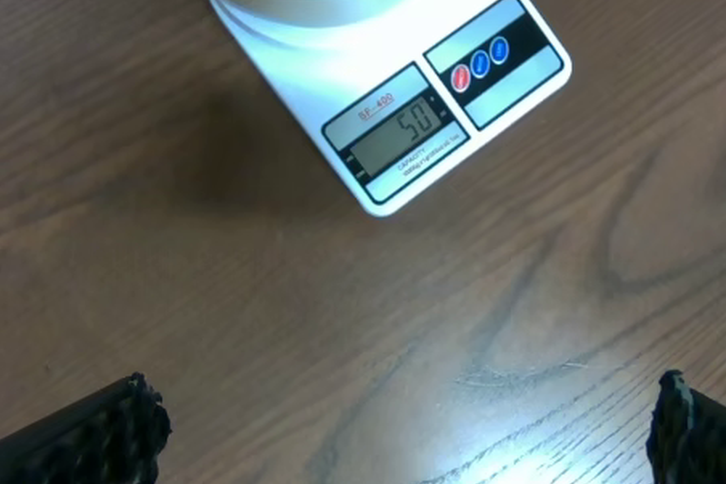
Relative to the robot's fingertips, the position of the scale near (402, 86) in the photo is higher.
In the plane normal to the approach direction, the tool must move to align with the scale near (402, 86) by 0.006 metres left and 0.015 metres up.
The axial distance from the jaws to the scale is 0.233 metres.
